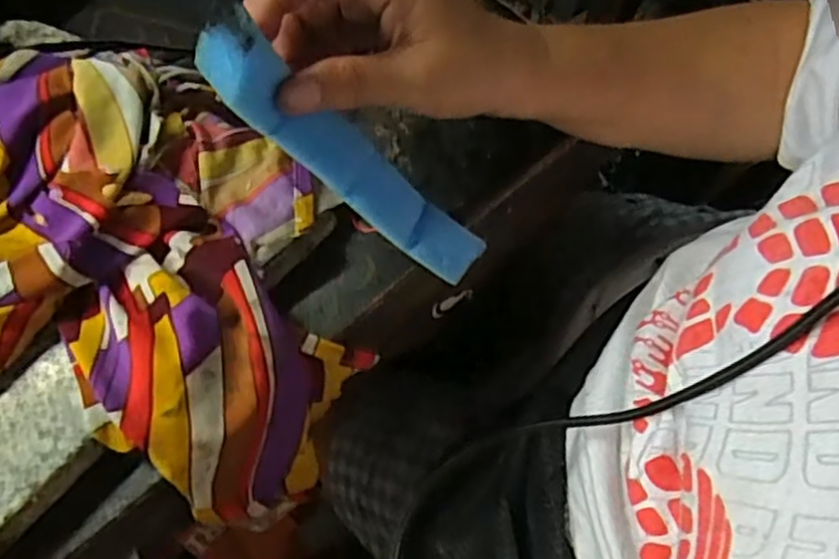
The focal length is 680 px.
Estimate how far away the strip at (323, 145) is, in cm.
27.7
